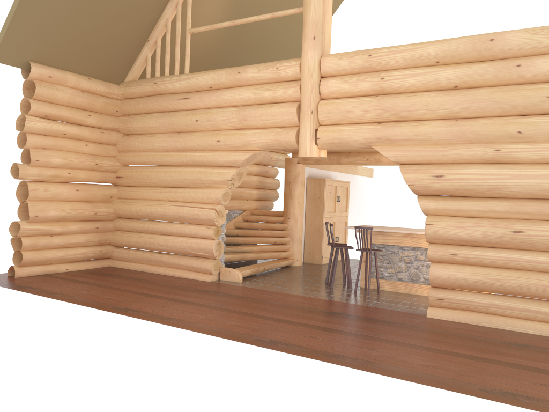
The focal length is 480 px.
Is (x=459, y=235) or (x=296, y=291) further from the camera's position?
(x=296, y=291)

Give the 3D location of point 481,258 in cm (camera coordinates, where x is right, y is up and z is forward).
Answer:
(318, -81, 729)

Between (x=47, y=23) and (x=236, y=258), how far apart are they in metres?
6.21

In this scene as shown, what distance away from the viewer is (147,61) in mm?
11266

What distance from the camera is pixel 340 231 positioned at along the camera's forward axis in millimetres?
14388

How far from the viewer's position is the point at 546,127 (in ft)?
22.4

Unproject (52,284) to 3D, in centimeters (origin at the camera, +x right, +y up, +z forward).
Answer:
(-422, -150, 906)

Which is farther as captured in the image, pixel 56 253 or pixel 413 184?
pixel 56 253

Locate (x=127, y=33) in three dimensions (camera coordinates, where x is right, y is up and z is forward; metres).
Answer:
(-3.30, 3.87, 10.69)

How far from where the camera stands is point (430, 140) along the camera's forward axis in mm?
7735

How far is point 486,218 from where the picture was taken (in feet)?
24.3

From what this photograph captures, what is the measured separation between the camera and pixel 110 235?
1155 cm

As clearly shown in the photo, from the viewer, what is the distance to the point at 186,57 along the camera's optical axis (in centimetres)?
1065

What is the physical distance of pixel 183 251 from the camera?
10.4 metres

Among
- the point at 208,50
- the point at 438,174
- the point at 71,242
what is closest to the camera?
the point at 438,174

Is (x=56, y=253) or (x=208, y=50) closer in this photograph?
(x=56, y=253)

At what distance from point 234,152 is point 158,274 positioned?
10.8 feet

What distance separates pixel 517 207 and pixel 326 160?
5.80 m

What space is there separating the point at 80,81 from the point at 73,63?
0.39 metres

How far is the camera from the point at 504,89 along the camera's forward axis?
23.6 feet

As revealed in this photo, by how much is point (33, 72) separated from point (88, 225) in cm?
347

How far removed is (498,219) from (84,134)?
8.57m

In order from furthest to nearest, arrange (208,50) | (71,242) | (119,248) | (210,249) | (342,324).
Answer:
(208,50), (119,248), (71,242), (210,249), (342,324)
